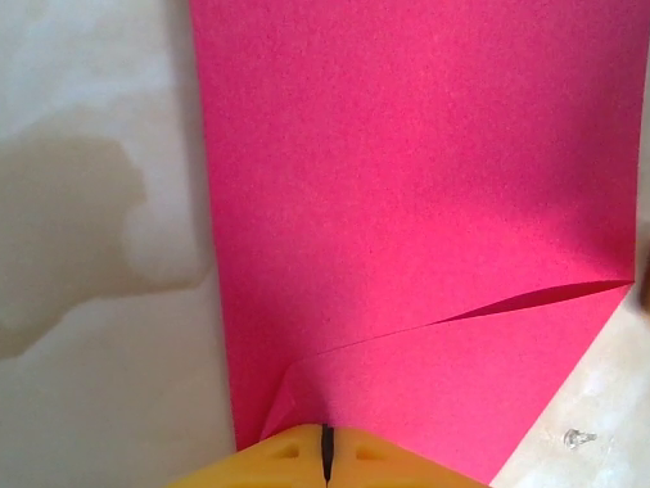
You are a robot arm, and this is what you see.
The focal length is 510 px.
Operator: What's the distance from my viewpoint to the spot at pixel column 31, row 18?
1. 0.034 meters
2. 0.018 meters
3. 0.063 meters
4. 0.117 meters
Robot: 3. 0.063 meters
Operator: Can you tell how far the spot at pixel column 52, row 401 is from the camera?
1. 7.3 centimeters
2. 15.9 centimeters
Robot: 1. 7.3 centimeters
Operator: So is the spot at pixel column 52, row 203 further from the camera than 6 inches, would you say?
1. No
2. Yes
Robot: 1. No
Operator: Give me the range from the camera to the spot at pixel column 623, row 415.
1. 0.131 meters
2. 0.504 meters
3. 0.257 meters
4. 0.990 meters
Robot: 1. 0.131 meters
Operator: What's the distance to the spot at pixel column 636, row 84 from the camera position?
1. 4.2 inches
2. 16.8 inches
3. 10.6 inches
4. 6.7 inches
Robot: 1. 4.2 inches
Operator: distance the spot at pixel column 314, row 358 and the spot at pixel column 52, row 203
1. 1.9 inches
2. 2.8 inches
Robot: 1. 1.9 inches
